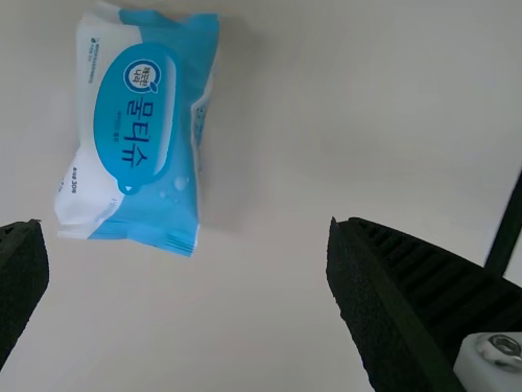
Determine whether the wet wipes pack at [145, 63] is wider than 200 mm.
no
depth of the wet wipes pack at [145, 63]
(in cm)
22.9
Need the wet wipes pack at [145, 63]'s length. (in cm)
15.0
